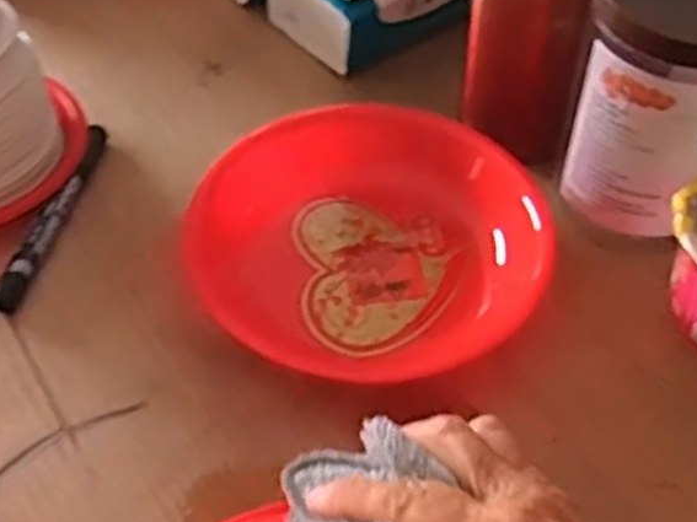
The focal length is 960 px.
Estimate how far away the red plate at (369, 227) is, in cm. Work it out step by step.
Opposite edges: (181, 244), (556, 244)
True size ≈ 20.3 cm
Apparent size = 556 - 181 = 375 px
Distance = focal length × true size / apparent size = 960 × 20.3 / 375 = 52.0 cm
